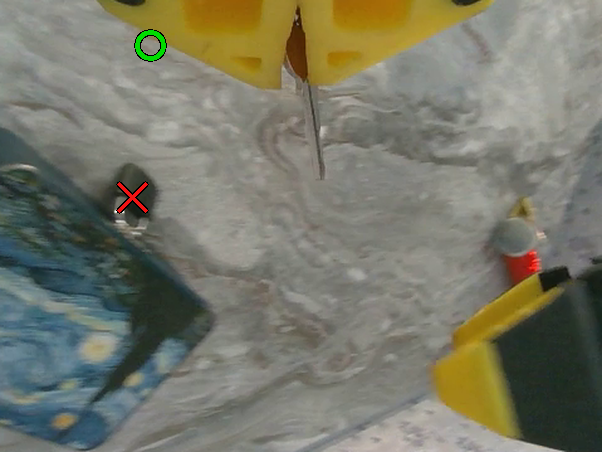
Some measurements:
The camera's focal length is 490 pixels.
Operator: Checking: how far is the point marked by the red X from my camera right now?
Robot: 320 mm.
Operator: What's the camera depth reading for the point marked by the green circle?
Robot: About 315 mm from the camera.
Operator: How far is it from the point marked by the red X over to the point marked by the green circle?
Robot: That's roughly 97 mm.
